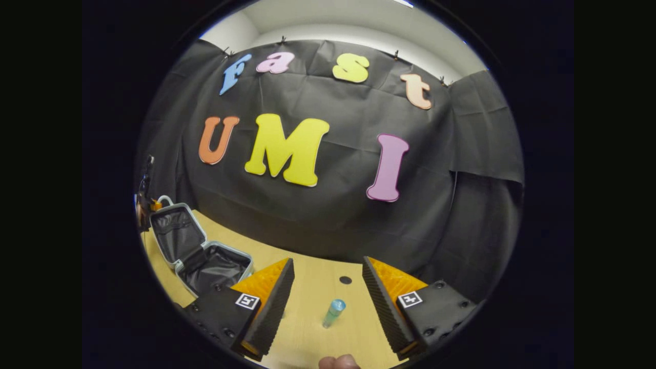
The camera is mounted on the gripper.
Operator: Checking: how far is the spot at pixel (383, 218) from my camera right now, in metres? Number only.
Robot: 0.740
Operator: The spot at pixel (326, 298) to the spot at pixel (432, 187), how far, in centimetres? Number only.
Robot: 74.8
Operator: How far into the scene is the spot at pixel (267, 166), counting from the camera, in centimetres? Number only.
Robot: 72.3
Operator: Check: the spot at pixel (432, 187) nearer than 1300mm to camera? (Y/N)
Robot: Y
